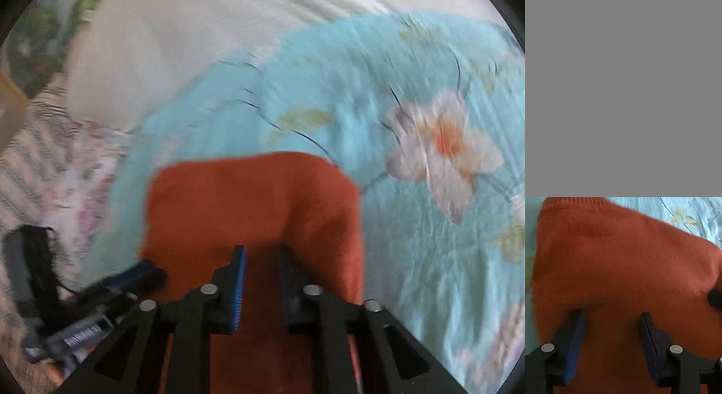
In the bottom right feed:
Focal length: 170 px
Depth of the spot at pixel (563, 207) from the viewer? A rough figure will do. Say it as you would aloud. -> One hundred twenty-nine millimetres.
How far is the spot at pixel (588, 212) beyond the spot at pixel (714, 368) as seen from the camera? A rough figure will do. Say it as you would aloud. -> Sixty-six millimetres.
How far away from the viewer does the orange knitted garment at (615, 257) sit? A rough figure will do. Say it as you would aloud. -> One hundred thirty millimetres.
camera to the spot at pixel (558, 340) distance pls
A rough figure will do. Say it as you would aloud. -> Eighty-three millimetres.
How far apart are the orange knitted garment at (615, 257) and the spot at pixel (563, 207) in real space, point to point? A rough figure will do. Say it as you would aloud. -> Sixty-six millimetres.
